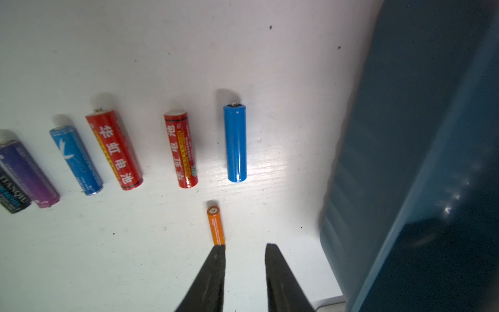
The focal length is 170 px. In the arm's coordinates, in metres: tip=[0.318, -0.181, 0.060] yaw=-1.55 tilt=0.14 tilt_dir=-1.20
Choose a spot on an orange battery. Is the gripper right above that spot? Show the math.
Orange battery: at (216, 226)
Going straight down, the gripper lands at: (239, 193)
Gap right in the image ≈ -0.019 m
Gap up in the image ≈ -0.022 m
Image right, in the arm's axes = (cos(yaw), sin(yaw)) = (cos(-1.55), sin(-1.55)) = (0.021, -1.000)
Image up, in the arm's axes = (-sin(yaw), cos(yaw)) = (1.000, 0.021)
Move = gap right · image right + gap up · image up = -0.019 · (0.021, -1.000) + (-0.022) · (1.000, 0.021) = (-0.022, 0.019) m
Target = tip + move = (0.318, -0.181) + (-0.022, 0.019) = (0.296, -0.162) m
Length of the move = √((-0.022)² + 0.019²) = 0.029 m
Lined up (within 0.02 m)? 0.029 ≥ 0.02, so no
